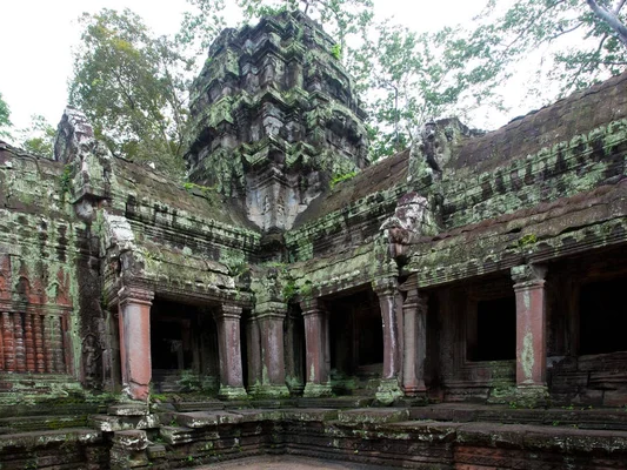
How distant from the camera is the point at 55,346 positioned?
24.9ft

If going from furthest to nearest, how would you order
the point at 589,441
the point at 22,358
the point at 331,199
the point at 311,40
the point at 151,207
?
the point at 311,40 → the point at 331,199 → the point at 151,207 → the point at 22,358 → the point at 589,441

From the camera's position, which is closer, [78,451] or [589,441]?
[589,441]

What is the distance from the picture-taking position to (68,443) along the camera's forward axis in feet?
19.8

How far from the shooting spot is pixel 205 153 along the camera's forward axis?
14.5 meters

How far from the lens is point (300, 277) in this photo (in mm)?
9364

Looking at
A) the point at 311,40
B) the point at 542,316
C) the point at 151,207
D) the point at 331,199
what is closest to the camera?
the point at 542,316

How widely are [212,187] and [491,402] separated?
9180 mm

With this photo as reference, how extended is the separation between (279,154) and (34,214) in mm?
6299

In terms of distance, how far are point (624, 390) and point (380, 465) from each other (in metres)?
3.22

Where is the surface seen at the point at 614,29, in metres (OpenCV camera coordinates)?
(9.12, -6.22, 14.32)

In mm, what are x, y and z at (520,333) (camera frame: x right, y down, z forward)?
(2663, 1264, 6055)

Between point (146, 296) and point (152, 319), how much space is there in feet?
6.69

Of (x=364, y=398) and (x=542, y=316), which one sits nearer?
(x=542, y=316)

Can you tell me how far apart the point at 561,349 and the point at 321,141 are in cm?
862

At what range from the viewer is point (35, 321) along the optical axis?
744 centimetres

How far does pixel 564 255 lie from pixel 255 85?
10.7 m

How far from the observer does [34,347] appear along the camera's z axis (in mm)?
7355

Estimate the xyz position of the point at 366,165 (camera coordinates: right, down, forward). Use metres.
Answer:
(1.73, -2.29, 15.30)

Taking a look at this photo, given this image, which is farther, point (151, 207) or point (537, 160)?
point (151, 207)

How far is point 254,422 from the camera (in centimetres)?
741

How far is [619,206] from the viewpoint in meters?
5.41

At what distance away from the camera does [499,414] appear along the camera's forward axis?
5.71 m
